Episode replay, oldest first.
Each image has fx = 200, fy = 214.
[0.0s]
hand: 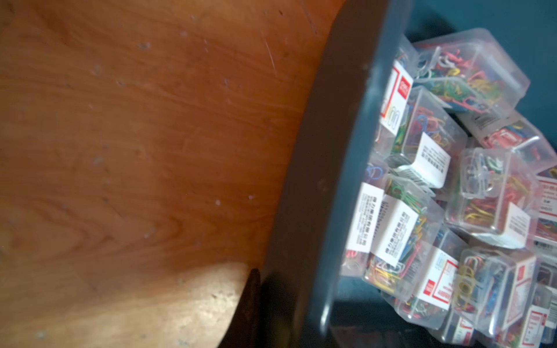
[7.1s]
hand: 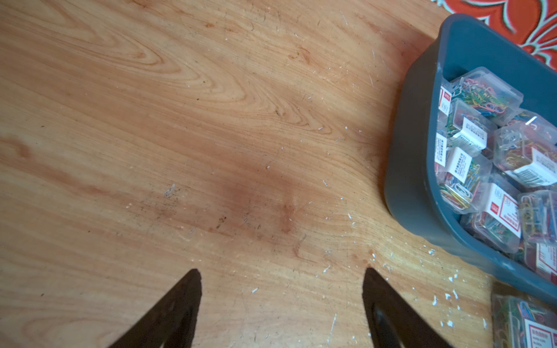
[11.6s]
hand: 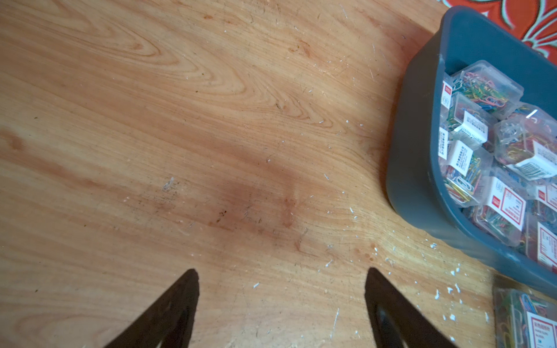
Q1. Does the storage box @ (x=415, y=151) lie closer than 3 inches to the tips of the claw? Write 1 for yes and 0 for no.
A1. 0

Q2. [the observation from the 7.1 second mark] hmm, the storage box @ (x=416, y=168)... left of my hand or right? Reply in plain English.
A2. I'm going with right.

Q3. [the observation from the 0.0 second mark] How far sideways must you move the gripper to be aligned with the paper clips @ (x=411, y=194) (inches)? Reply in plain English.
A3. Probably 3.4 inches right.

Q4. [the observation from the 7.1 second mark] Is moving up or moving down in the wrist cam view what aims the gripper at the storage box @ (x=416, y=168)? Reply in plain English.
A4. It's up.

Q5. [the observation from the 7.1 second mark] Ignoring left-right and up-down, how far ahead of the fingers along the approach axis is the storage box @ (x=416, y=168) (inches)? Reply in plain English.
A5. 3.1 inches in the pointing direction.

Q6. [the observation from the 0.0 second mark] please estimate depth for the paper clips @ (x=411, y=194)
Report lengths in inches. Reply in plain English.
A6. 5.1 inches from the camera.

